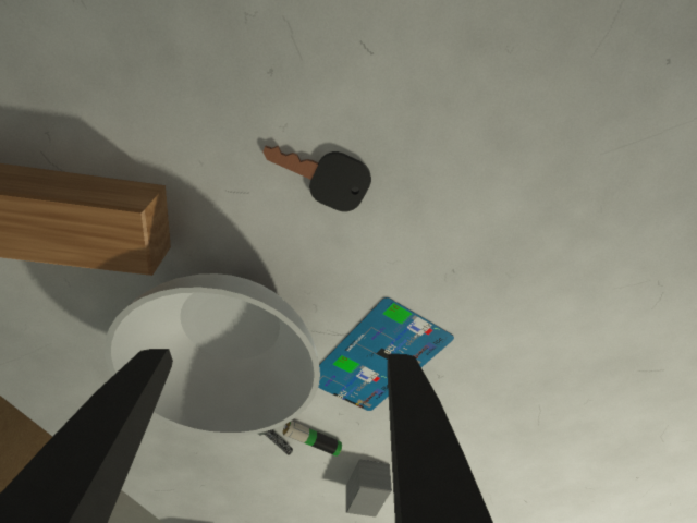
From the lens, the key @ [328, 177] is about 0.203 m away.
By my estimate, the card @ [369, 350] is 0.269 m from the camera.
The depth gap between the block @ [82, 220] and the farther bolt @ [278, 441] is 0.122 m.
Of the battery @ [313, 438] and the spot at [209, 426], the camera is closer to the spot at [209, 426].
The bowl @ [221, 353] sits 0.266 m from the camera.
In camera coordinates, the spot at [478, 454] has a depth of 0.331 m.
